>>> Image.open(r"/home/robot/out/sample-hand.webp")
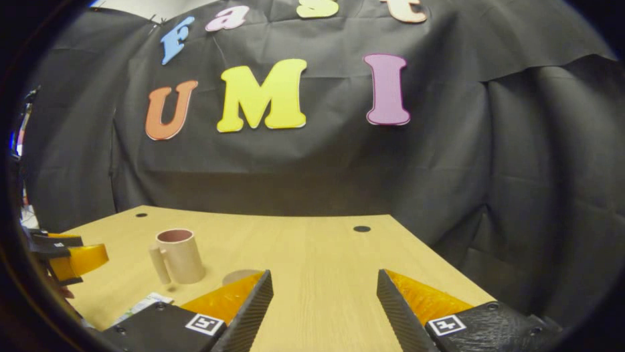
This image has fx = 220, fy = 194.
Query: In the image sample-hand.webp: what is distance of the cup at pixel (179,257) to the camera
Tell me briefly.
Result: Its depth is about 30.0 centimeters.
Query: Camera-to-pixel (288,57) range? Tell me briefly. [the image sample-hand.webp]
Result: Roughly 75.6 centimeters.
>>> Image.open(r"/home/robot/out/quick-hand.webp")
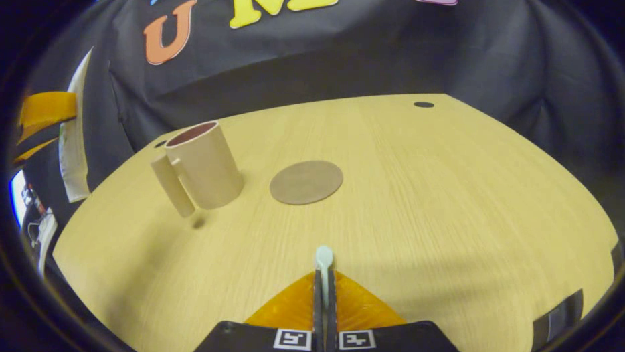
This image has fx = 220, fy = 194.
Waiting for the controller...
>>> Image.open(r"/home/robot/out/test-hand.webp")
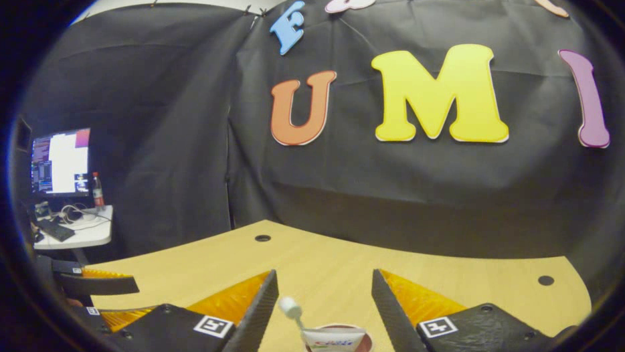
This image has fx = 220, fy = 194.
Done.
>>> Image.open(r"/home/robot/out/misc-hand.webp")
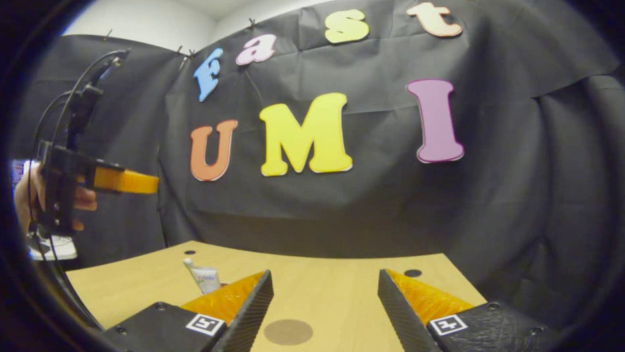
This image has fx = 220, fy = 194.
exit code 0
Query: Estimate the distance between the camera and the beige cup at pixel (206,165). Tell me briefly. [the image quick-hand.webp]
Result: I'd say 22.2 centimeters.
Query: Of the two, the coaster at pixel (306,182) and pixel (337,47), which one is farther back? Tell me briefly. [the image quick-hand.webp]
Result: Probably pixel (337,47).
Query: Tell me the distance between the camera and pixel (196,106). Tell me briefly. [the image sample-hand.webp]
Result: About 78.6 centimeters.
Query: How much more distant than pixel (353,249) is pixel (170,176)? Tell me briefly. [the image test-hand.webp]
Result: Around 35.3 centimeters deeper.
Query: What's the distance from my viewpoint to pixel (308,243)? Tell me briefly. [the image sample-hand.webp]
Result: About 54.3 centimeters.
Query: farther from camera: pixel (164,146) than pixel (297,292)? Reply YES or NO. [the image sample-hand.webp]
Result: YES
